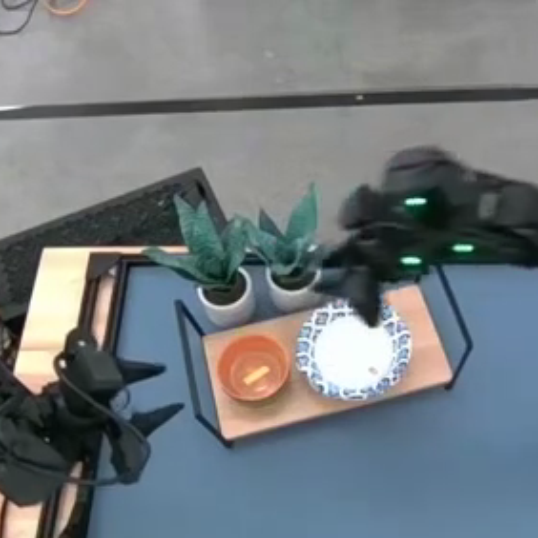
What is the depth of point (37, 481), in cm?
54.3
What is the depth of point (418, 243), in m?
0.644
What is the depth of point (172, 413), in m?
0.691
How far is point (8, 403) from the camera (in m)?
0.565
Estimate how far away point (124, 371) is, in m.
0.694
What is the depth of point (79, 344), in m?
0.610
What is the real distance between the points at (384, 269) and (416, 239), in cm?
5.2
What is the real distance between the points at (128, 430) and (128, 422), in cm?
0.9
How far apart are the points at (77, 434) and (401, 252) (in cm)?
39.2
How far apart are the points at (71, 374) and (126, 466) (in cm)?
10.8
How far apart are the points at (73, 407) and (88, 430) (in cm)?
4.0
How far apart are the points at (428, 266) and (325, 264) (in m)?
0.147
